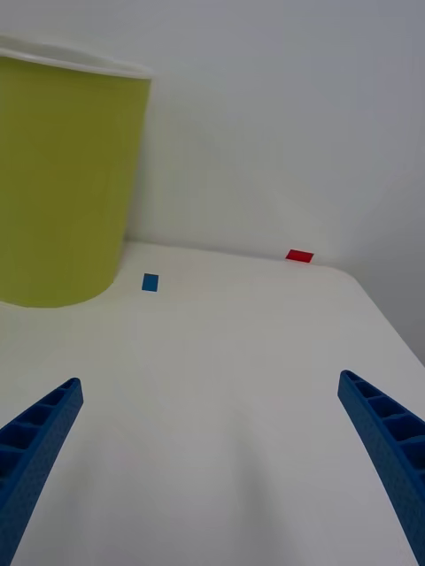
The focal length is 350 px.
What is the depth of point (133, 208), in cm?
50.4
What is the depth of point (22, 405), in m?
0.273
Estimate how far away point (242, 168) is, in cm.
48.8
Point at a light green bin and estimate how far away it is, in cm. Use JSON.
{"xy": [63, 176], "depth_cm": 29.2}
